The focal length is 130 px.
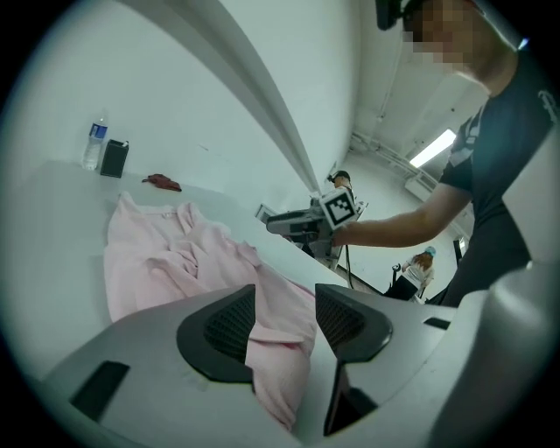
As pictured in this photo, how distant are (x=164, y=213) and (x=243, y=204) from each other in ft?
2.94

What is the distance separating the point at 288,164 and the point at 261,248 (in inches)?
49.34

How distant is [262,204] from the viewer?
147.0cm

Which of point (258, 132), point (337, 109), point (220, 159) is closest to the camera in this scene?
point (220, 159)

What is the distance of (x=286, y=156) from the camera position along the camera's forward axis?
4.339ft

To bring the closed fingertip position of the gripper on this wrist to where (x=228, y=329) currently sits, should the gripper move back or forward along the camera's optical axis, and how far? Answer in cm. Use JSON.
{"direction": "back", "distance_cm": 5.0}

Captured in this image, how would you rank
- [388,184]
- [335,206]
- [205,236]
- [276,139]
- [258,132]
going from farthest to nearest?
[388,184] > [276,139] > [258,132] > [205,236] > [335,206]

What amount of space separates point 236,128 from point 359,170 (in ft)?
11.74

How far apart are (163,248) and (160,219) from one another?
129 millimetres

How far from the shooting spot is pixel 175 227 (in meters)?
0.30

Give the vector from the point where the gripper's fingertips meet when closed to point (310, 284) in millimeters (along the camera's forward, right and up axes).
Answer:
(329, 87, -166)

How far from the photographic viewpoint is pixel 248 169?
99.2cm

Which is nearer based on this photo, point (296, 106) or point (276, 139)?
point (296, 106)

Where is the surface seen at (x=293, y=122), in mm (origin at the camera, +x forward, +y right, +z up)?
(849, 76, 754)

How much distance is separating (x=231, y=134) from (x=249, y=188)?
0.52 metres

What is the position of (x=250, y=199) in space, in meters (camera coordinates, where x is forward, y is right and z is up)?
(1.258, -0.320, 0.229)

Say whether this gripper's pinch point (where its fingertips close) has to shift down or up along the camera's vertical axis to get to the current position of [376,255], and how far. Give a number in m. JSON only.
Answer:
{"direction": "down", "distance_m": 0.771}

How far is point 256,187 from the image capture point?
1229 mm

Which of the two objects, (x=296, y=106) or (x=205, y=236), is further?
(x=296, y=106)

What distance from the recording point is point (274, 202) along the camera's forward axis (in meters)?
1.71

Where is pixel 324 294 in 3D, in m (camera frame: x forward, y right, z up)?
(0.082, 0.028, -0.049)

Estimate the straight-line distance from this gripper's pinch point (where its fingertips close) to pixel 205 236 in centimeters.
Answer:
29.8

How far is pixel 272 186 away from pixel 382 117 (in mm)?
2182

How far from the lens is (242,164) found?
91.8 centimetres

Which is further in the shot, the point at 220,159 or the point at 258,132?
the point at 258,132

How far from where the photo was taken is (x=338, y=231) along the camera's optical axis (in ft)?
0.88

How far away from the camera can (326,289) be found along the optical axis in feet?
0.27
